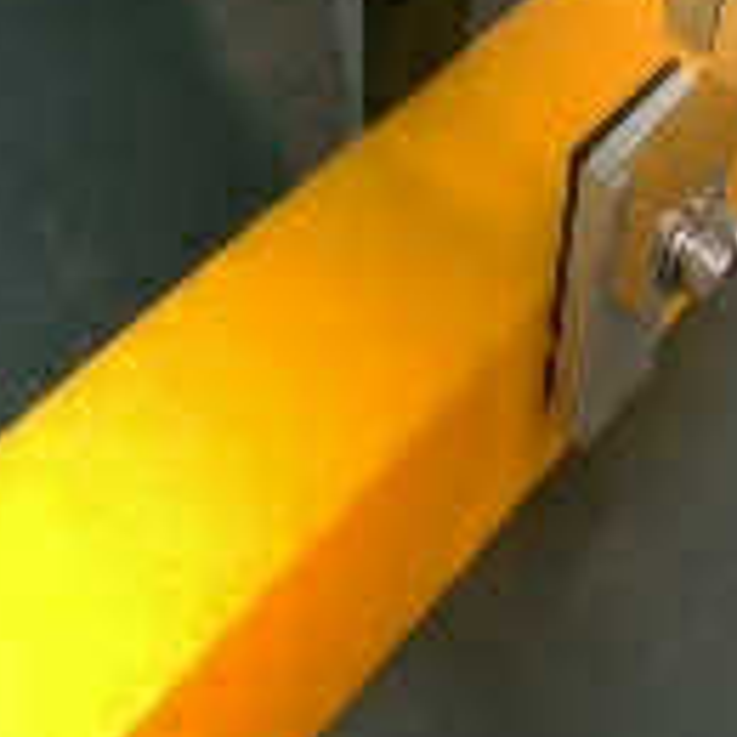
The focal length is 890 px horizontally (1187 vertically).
1. How far does the spot at pixel (201, 592) lie from the point of view of this shot, in centimetres?
Approximately 9.9 cm.
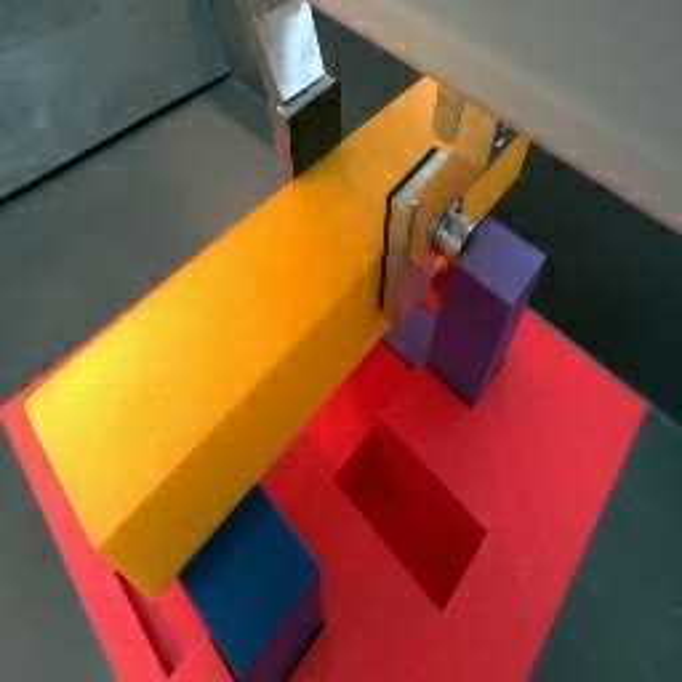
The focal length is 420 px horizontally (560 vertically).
2. How far does the spot at pixel (291, 33) lie from the point of view of this shot, in centimetres?
Approximately 11.8 cm.
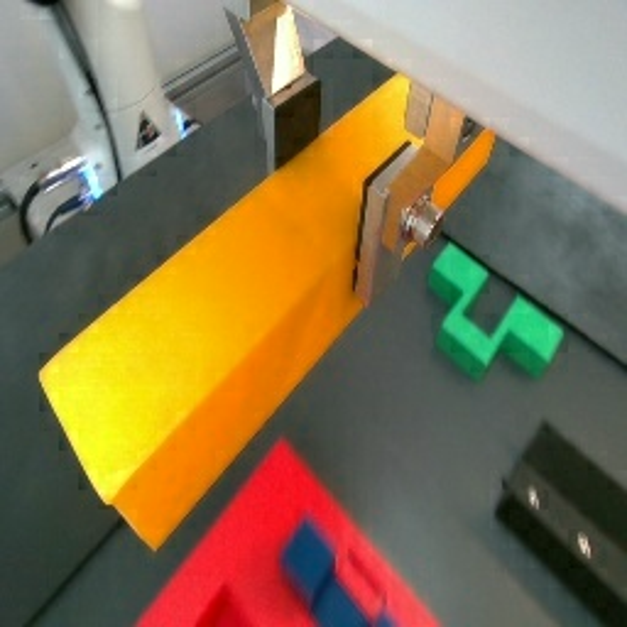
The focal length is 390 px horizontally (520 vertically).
3. How far does the spot at pixel (273, 390) lie from the point of view of this shot, in centimetres?
Approximately 13.6 cm.
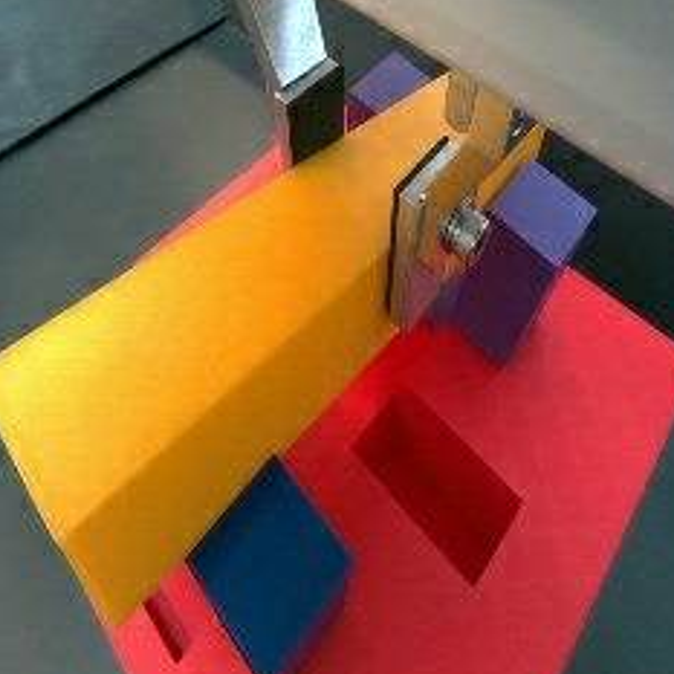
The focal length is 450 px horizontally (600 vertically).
4. How far does the spot at pixel (458, 30) lie from the point of view of this shot, in centimetres?
Approximately 6.2 cm.
